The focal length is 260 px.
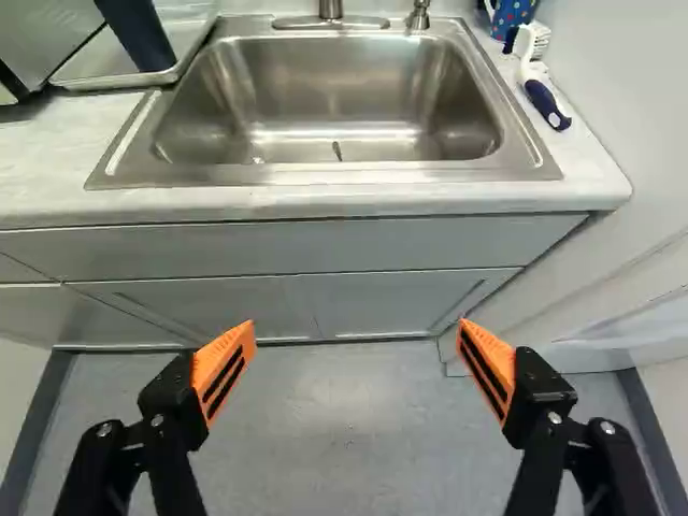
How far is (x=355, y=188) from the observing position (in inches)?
12.77

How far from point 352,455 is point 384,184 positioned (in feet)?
3.109

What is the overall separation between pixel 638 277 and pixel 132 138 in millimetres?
723

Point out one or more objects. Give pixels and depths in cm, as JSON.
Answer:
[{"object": "cup", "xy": [137, 33], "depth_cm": 39.3}, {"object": "metal sink", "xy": [344, 97], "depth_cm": 63.5}, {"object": "brush", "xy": [544, 90], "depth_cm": 39.5}]

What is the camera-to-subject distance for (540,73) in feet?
1.508

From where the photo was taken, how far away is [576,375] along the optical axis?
1.049 metres

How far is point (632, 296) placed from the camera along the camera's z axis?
33.7 cm

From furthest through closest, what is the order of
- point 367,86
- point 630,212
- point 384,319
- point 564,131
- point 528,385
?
point 384,319
point 367,86
point 564,131
point 630,212
point 528,385

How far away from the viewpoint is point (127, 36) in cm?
39.2

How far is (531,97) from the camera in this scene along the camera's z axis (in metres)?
0.413

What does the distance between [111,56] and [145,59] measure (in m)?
0.175

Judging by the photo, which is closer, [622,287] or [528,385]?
[528,385]

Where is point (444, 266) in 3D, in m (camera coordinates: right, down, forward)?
(0.171, -0.004, 0.484)

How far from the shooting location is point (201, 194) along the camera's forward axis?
31.9 centimetres

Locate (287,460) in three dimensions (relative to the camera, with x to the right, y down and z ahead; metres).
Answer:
(-0.228, 0.662, 0.880)

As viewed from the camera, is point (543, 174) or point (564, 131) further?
point (564, 131)

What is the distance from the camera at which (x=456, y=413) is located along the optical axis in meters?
0.963

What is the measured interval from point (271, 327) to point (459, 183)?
684mm
